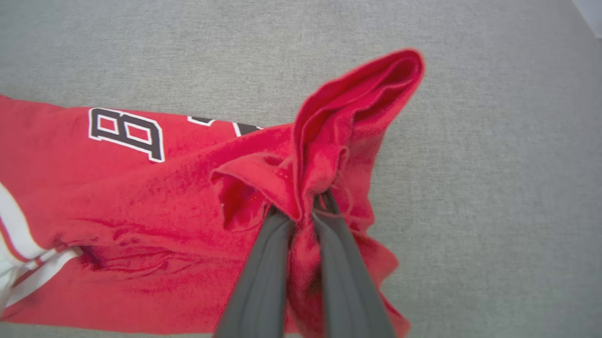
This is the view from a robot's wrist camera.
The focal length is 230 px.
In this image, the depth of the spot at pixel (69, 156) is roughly 6.7 inches.
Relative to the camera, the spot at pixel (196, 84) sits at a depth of 7.3 inches.
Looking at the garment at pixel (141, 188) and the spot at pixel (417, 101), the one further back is the spot at pixel (417, 101).
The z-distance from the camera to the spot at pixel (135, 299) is 5.9 inches.
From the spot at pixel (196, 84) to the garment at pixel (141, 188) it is 3.5 inches.
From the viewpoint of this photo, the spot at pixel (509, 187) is 6.2 inches away.
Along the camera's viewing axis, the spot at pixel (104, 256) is 6.0 inches out.
